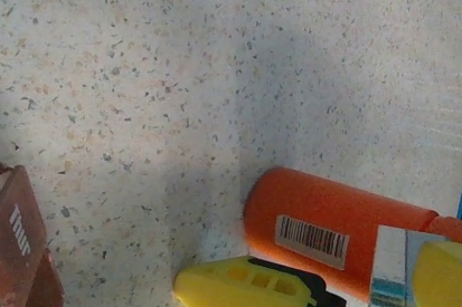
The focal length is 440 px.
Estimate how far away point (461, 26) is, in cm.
47.3
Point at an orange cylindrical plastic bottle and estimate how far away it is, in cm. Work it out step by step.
Pixel: (310, 223)
Opposite edges: (348, 292), (377, 194)
Apparent span = sqrt((377 - 348)**2 + (292 - 194)**2) = 102 px
Actual span ~ 5.0 cm
Depth = focal length * actual span / apparent span = 440 * 5.0 / 102 = 21.6 cm
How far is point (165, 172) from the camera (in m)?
0.201
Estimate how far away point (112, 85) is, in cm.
17.5
